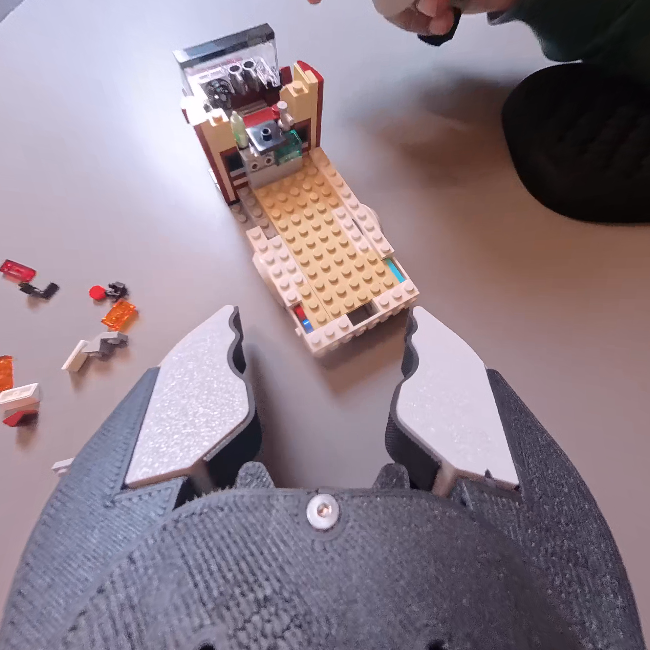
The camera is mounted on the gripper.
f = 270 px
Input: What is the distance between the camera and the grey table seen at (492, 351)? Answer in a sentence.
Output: Relative to the camera, the grey table seen at (492, 351) sits at a depth of 15.7 centimeters.
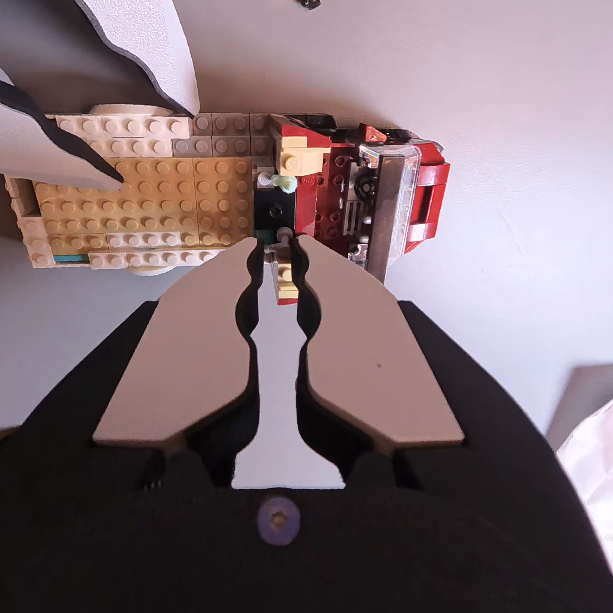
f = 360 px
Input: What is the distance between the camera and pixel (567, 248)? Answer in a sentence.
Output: Relative to the camera, pixel (567, 248) sits at a depth of 22.4 centimeters.
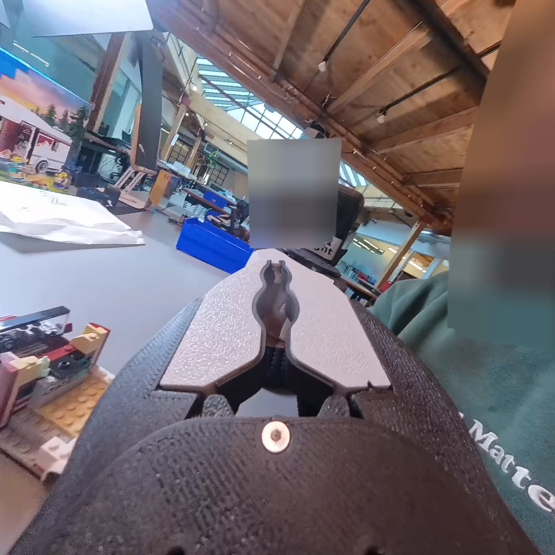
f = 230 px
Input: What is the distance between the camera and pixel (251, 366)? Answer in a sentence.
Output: Relative to the camera, pixel (251, 366) sits at a depth of 6.9 centimeters.
